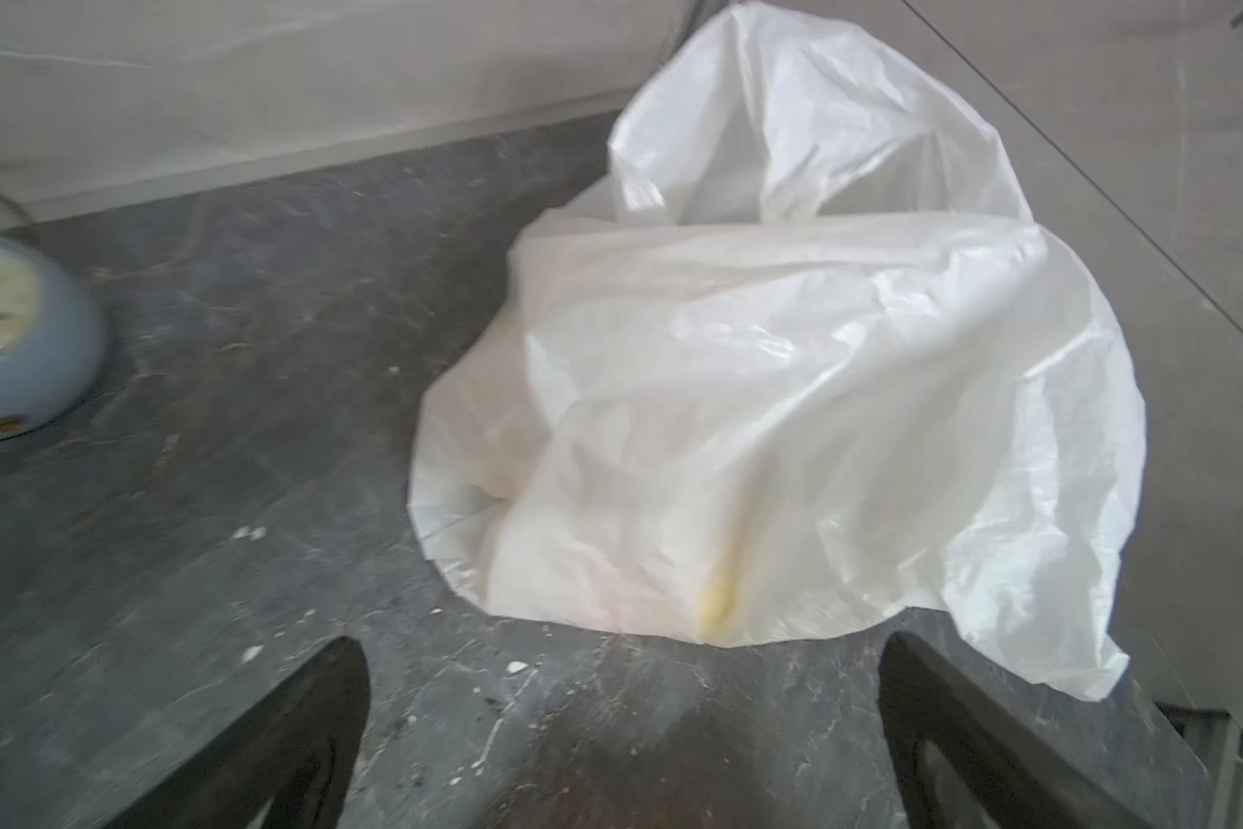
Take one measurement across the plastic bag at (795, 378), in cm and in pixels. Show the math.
Real size ~ 28.1 cm
Endpoints: (758, 643), (846, 23)
Apparent size = sqrt((846 - 758)**2 + (643 - 23)**2) = 626 px
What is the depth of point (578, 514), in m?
0.230
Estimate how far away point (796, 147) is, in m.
0.272
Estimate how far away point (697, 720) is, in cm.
29.6
